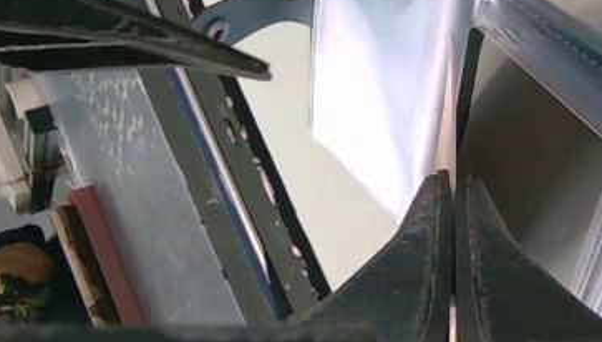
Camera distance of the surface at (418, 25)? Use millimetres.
197 mm
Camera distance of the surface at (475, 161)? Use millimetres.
195 mm
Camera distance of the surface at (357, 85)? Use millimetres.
234 mm
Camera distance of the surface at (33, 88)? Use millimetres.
906 mm
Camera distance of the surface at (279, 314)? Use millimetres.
402 mm
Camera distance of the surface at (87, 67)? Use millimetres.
231 mm
